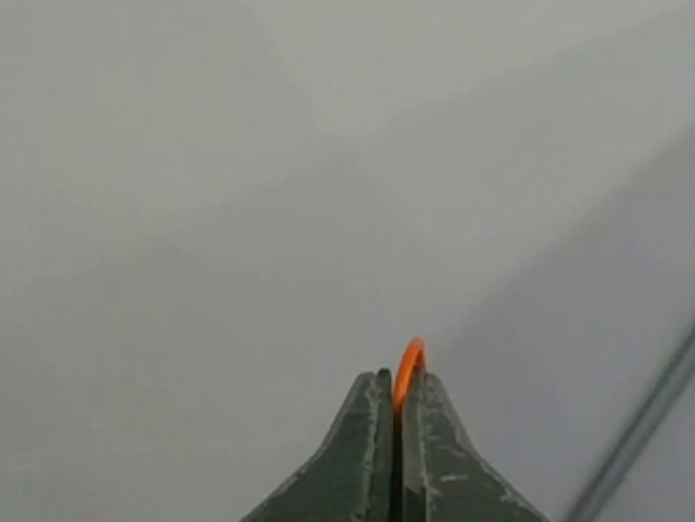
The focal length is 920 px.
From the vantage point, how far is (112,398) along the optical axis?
0.672 m

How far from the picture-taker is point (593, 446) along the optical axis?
1.078m

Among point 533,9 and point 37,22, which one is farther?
point 533,9

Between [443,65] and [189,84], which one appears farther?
[443,65]

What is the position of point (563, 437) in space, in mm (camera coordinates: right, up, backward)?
(246, -200, -1029)

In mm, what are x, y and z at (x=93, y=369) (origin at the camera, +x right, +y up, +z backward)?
(-174, -75, -649)

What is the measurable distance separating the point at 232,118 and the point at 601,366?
0.564 metres

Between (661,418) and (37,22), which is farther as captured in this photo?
(661,418)

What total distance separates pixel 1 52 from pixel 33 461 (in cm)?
30.6

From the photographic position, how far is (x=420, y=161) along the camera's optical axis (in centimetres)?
69.3

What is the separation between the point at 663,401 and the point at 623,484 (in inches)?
4.90

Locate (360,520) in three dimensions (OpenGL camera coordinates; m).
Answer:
(0.001, -0.025, -0.088)

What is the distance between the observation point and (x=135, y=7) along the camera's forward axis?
0.524m

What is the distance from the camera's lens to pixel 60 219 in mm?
573

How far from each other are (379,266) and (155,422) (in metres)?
0.209

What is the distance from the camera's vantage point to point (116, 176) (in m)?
0.576

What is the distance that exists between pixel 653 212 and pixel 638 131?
112 mm

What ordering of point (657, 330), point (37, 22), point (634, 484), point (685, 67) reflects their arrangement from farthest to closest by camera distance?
1. point (634, 484)
2. point (657, 330)
3. point (685, 67)
4. point (37, 22)

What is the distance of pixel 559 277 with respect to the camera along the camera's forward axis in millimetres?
856

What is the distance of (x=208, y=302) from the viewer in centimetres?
66.7

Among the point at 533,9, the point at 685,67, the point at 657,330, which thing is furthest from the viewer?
the point at 657,330

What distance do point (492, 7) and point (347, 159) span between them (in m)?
0.149

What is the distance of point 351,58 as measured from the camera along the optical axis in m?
0.612
